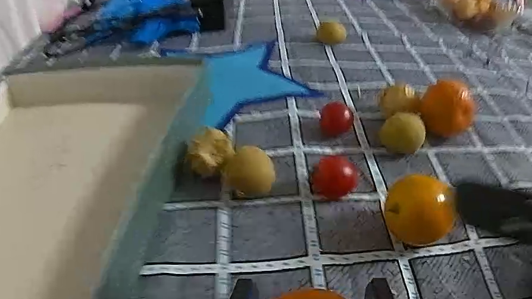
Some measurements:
To pick up the cherry tomato seen at (334, 177), how wide is it across? About 1.0 inches
width of the yellow fruit seen at (403, 131)? About 1.1 inches
